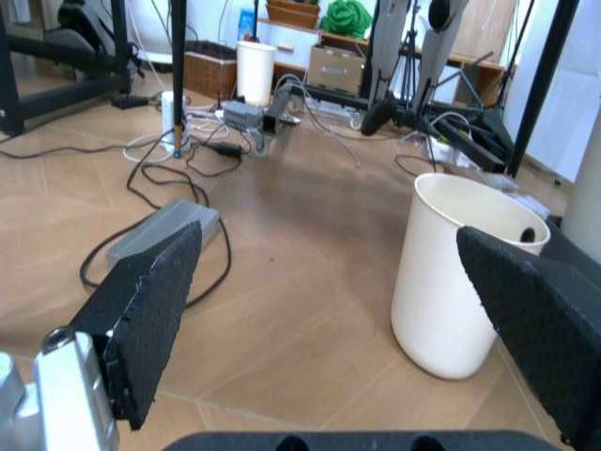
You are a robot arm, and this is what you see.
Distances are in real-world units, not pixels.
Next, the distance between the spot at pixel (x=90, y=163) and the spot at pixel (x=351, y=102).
54.3 inches

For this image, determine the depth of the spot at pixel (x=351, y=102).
72.8 inches

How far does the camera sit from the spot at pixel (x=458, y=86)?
89.7 inches

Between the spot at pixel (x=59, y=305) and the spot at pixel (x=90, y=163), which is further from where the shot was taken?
the spot at pixel (x=90, y=163)

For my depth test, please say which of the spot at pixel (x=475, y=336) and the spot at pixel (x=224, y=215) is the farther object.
the spot at pixel (x=224, y=215)

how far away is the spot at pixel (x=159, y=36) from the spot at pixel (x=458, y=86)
88.1 inches

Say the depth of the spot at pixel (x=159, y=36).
86.4 inches

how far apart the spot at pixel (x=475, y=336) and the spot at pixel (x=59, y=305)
30.1 inches

